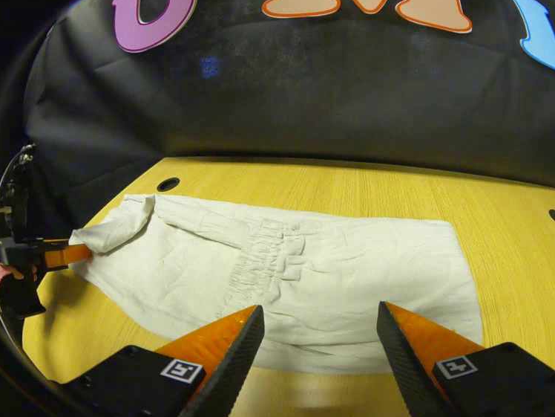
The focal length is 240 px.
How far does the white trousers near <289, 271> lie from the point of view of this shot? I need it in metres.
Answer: 0.268 metres.
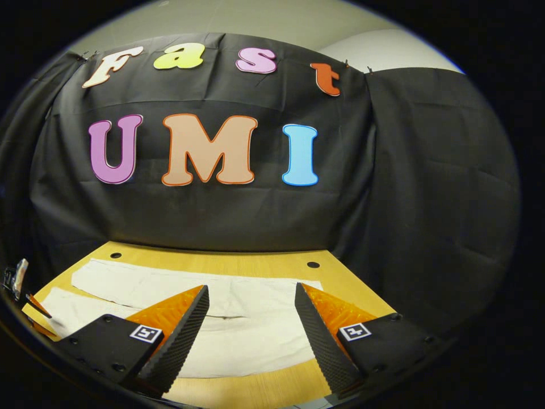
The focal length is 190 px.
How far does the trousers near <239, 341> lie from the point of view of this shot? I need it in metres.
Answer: 0.280 metres.
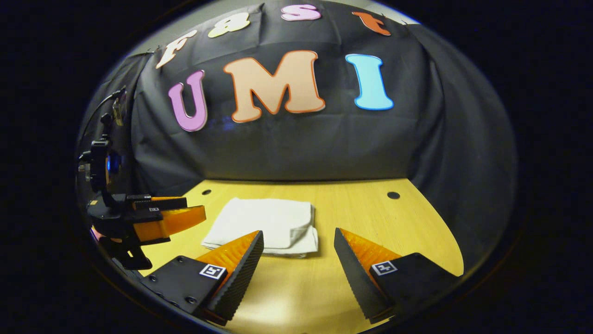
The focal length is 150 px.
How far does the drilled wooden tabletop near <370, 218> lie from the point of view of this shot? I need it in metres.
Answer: 0.399 metres.
